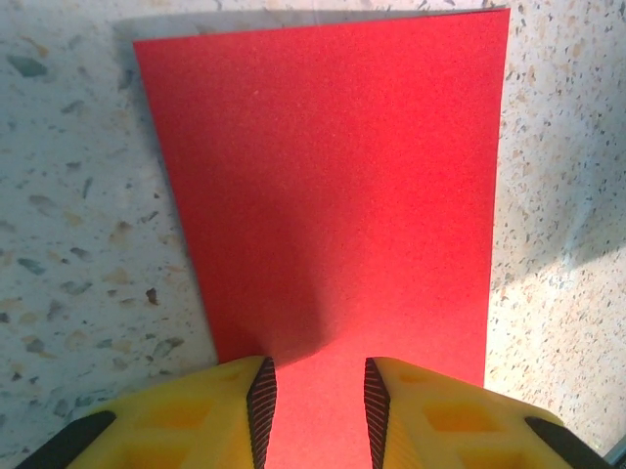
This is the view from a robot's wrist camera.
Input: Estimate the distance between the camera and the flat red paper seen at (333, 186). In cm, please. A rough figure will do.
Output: roughly 9 centimetres
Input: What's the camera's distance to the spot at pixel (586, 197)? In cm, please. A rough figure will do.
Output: roughly 15 centimetres
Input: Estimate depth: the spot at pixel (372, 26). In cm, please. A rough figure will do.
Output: roughly 8 centimetres
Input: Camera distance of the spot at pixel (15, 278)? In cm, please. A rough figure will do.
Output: roughly 6 centimetres
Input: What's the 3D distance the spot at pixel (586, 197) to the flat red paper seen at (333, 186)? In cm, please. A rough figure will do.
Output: roughly 13 centimetres
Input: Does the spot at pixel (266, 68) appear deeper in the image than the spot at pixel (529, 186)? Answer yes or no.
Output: no
